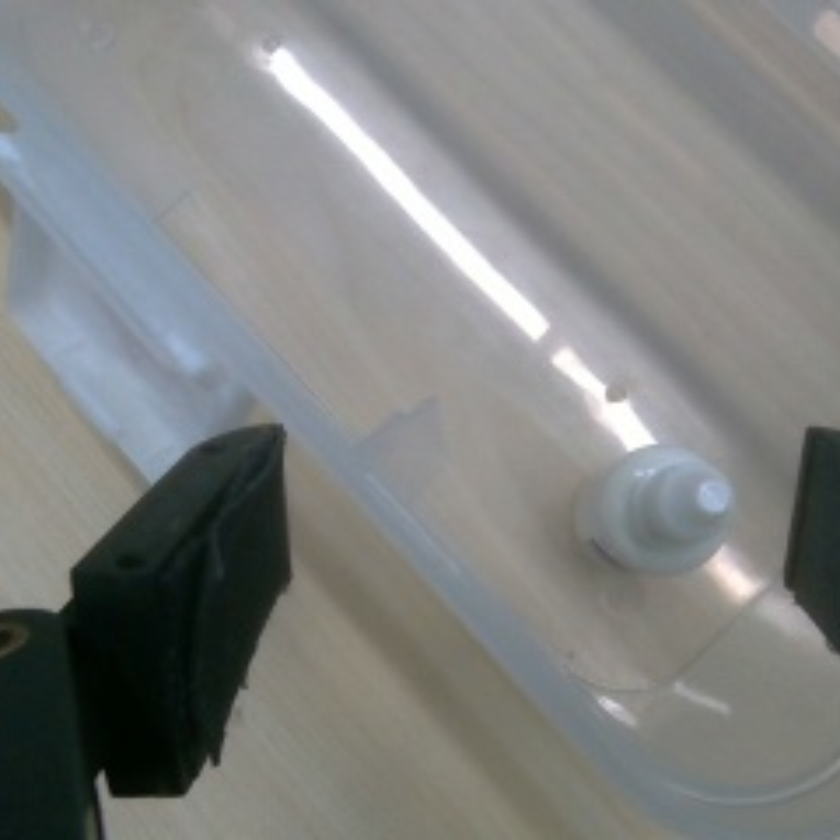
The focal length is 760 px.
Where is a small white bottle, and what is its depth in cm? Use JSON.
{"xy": [652, 516], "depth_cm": 16.2}
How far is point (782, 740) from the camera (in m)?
0.222
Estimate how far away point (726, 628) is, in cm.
22.7
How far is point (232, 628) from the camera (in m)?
0.081
